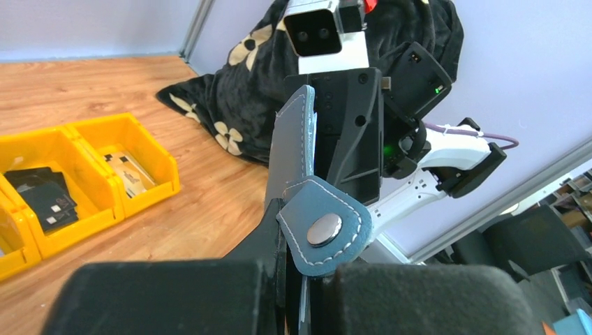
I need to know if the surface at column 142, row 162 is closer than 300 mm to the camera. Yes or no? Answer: No.
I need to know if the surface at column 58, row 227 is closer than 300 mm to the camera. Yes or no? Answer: No.
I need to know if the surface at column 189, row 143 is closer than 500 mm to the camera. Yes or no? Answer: No.
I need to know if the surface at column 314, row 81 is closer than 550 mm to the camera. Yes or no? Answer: Yes.
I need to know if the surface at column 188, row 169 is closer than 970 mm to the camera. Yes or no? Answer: Yes.
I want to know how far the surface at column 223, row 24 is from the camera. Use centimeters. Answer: 94.4 cm.
